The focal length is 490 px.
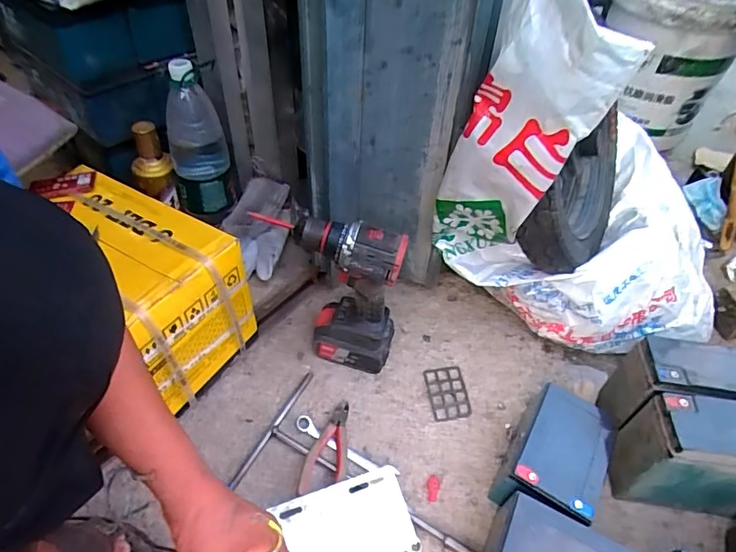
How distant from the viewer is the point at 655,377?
0.633 metres

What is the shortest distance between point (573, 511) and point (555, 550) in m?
0.052

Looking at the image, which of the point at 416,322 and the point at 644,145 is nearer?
the point at 416,322

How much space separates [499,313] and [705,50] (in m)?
0.767

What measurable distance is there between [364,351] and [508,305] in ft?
1.039

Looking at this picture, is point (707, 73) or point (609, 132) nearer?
point (609, 132)

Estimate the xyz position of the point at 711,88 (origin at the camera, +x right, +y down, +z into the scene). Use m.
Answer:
(0.780, -0.427, 1.164)

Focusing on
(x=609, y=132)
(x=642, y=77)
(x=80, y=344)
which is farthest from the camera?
(x=642, y=77)

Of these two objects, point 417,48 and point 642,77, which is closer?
point 417,48

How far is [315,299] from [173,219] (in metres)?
0.276

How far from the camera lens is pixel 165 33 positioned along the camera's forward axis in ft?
2.398

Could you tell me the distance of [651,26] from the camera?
105.1cm

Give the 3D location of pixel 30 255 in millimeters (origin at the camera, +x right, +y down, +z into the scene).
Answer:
(-156, -10, 218)

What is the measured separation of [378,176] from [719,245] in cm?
81.1

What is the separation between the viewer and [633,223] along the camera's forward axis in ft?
2.577

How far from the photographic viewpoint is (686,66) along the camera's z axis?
1.119 m

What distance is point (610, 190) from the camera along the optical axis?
0.863 meters

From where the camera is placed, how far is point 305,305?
2.637 feet

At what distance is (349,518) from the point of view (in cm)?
58.7

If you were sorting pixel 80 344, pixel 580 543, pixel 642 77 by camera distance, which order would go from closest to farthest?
1. pixel 80 344
2. pixel 580 543
3. pixel 642 77

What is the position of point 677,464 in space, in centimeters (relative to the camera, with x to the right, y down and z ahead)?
(35.5, 21.7, 58.5)

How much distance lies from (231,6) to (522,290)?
1.986 feet

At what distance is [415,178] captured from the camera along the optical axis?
0.717 m
